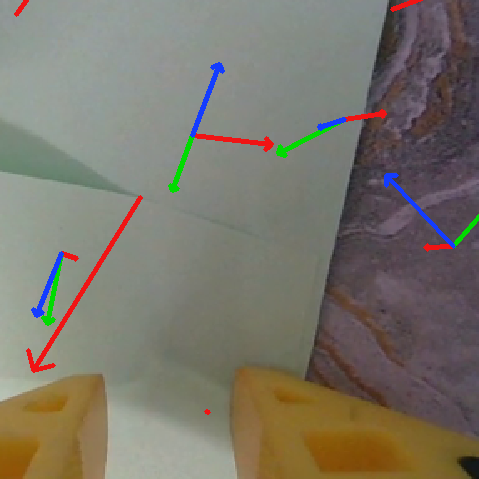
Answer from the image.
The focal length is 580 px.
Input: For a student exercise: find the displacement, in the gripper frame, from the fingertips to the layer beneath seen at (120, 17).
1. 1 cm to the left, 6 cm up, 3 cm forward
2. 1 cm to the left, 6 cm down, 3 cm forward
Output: 1
